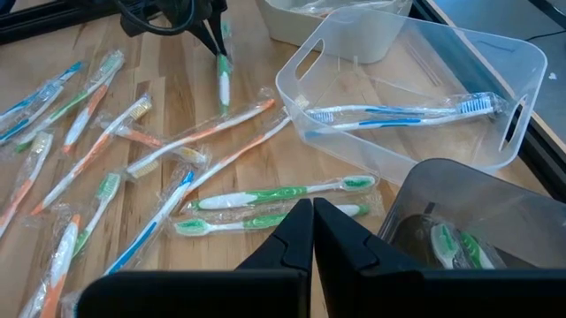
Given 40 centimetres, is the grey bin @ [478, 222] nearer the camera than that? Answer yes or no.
yes
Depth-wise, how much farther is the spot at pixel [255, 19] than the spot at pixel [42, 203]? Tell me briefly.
13.4 centimetres, approximately.
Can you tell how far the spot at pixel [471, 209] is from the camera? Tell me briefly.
Close to 23.4 centimetres.
